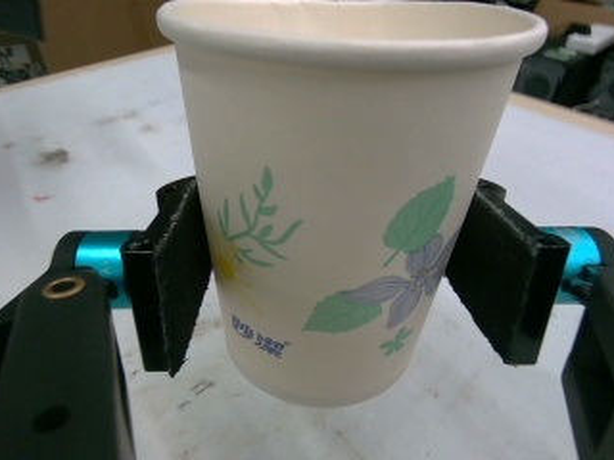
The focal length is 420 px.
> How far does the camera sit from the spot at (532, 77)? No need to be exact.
Somewhere near 138cm.
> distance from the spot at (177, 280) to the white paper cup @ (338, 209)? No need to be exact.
Around 3cm.
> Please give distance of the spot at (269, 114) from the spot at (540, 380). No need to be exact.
17cm or so.
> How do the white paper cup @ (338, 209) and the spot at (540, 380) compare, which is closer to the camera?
Going with the white paper cup @ (338, 209).
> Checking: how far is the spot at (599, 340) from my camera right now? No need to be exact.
Close to 7cm.
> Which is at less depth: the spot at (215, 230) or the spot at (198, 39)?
Looks like the spot at (198, 39).
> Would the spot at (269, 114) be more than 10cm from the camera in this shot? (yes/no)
no
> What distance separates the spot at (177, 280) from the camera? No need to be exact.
Roughly 8cm from the viewpoint.
